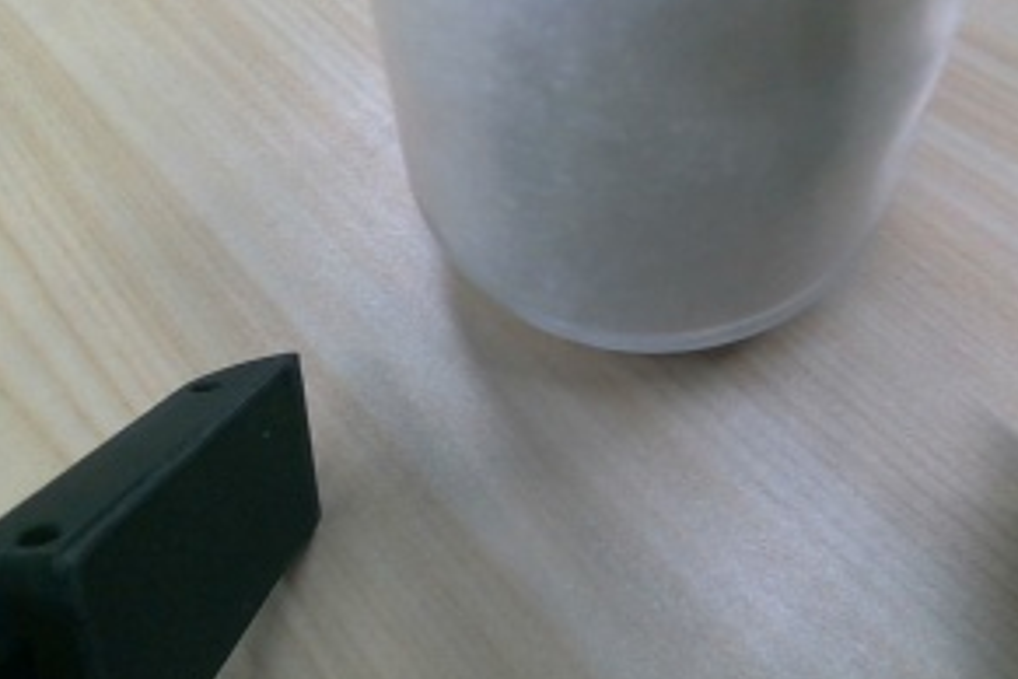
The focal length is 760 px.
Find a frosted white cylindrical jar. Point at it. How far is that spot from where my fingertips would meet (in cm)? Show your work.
Where the fingertips would meet: at (671, 376), depth: about 11.2 cm
Frosted white cylindrical jar: at (659, 68), depth: about 8.7 cm
Ahead = object depth - fingertip depth = 8.7 - 11.2 = -2.5 cm
Right of the fingertips: about -0.3 cm
Down from the fingertips: about -3.7 cm
Straight-line distance = sqrt(ahead^2 + right^2 + down^2) = sqrt((-2.5)^2 + (-0.3)^2 + (-3.7)^2) = 4.5 cm
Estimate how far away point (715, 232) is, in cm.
11.3
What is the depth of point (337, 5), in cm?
18.7
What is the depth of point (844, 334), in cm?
14.8
